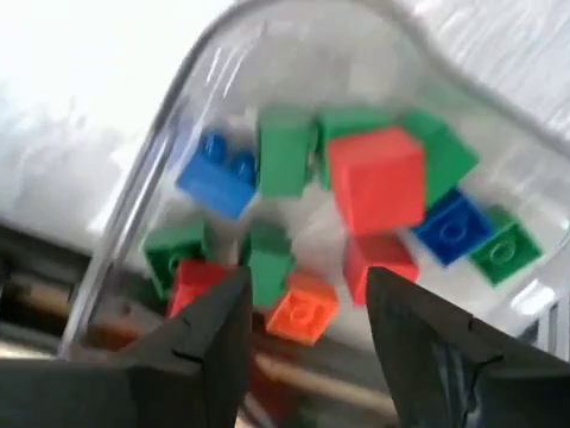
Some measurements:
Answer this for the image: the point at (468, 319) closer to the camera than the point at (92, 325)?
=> yes
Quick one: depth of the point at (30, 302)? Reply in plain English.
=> The depth is 222 millimeters.
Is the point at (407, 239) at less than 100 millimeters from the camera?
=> no
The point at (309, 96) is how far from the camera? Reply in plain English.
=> Approximately 189 millimeters.
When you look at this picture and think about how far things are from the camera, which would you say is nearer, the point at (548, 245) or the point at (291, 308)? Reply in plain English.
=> It's the point at (291, 308).
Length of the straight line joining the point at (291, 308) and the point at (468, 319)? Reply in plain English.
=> Looks like 148 millimeters.
